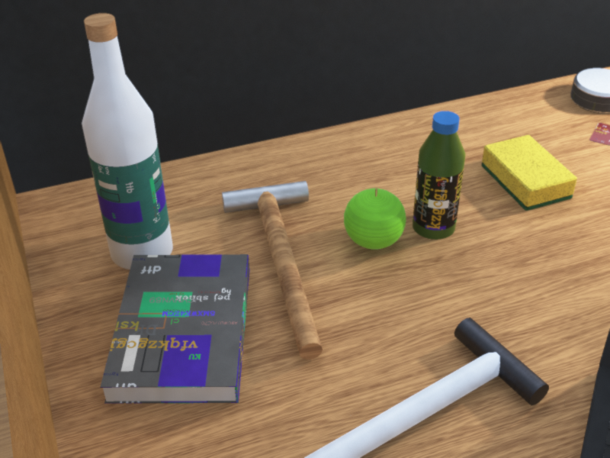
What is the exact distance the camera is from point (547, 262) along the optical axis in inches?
38.18

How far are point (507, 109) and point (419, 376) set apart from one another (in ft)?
1.828

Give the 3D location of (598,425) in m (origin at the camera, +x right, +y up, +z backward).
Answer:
(0.279, -0.187, -0.773)

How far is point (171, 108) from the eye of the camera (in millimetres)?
1316

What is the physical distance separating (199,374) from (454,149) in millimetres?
383

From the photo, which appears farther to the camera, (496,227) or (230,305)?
(496,227)

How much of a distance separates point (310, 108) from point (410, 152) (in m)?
0.311

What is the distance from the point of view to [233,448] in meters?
0.772

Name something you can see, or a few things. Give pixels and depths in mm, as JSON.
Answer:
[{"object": "hammer", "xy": [442, 394], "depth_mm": 790}, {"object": "book", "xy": [179, 330], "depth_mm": 856}]

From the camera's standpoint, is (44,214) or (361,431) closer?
(361,431)

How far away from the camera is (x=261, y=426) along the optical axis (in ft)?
2.597

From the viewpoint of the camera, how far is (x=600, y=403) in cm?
79.3

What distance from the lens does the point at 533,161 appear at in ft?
3.522

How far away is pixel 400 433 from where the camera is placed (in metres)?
0.783

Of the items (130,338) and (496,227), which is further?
(496,227)

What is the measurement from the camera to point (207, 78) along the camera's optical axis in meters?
1.305

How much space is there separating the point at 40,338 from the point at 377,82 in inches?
30.85

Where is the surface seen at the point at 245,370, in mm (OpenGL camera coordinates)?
(-62, -147, -846)
